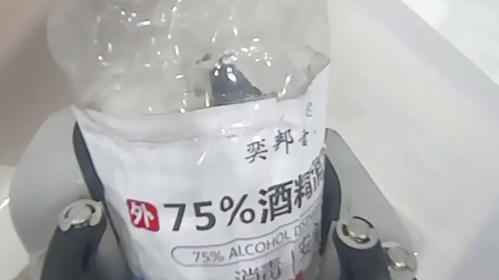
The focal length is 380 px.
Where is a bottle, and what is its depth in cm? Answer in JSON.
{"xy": [190, 37], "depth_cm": 7.0}
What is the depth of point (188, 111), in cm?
7.0
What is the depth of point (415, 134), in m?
0.191
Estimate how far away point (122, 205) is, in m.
0.086
